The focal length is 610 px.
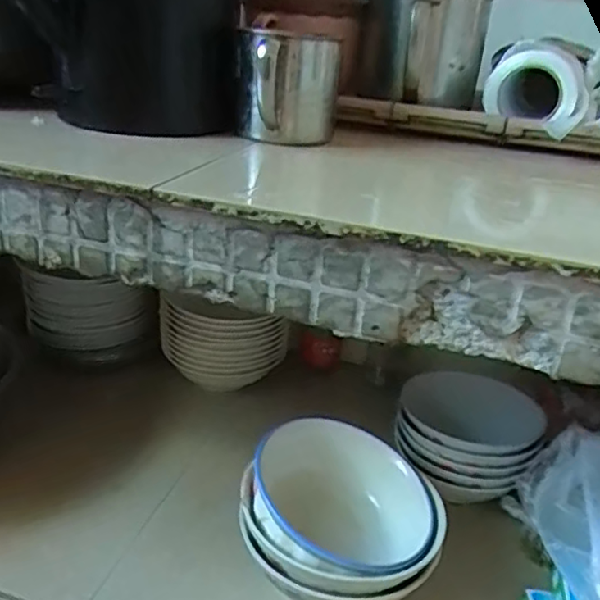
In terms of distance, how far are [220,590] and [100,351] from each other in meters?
0.395

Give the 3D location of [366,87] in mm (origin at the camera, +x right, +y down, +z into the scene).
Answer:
(71, -225, 647)

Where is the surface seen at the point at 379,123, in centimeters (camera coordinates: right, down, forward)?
(7.7, -17.0, 58.9)

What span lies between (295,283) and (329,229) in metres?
0.044

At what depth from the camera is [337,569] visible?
0.462 metres

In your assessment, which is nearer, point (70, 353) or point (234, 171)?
point (234, 171)

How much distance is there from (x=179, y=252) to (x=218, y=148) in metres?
0.169

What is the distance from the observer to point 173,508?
642mm

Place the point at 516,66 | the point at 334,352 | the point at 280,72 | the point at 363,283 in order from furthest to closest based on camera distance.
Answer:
the point at 334,352, the point at 516,66, the point at 280,72, the point at 363,283

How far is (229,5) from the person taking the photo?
0.538 metres

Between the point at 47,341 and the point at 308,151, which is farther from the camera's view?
the point at 47,341

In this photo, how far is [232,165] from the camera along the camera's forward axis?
0.518 m

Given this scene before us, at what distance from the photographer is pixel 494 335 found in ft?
1.106

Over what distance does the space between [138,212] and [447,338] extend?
0.200 meters

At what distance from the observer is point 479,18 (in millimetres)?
597

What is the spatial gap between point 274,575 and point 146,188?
0.317 metres

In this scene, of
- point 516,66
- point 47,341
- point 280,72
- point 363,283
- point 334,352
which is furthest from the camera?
point 334,352

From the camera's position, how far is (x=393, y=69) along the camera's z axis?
2.023ft

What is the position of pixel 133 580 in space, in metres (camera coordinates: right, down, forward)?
(-0.153, 0.258, 0.563)

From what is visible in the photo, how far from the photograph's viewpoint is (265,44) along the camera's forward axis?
451 mm

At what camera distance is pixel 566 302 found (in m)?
0.318

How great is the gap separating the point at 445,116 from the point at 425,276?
280mm

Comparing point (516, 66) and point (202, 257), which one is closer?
point (202, 257)
